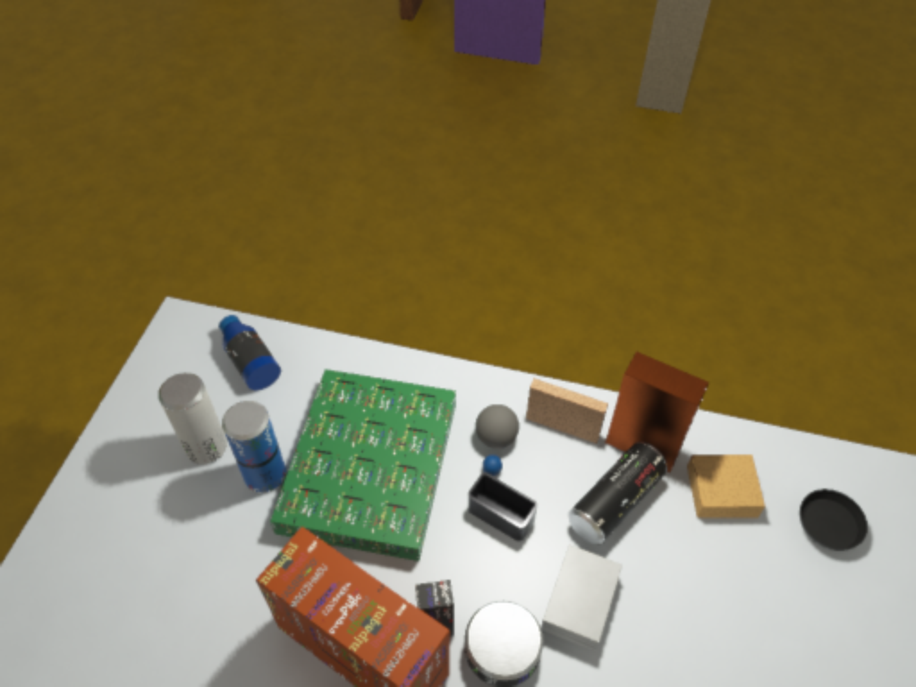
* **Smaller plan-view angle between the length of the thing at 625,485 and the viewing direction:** 43°
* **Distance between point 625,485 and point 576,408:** 11.3 cm
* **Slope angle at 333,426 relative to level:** 0°
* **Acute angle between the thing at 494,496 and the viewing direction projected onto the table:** 57°
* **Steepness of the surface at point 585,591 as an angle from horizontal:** 0°
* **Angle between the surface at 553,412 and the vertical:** 0°
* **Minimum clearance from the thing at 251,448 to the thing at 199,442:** 3.6 cm
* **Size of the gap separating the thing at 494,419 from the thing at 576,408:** 2.0 cm
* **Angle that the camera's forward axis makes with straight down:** 37°
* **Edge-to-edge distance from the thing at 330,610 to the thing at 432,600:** 1.0 cm
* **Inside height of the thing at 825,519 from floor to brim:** 1.5 cm
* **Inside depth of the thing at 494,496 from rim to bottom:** 3.6 cm
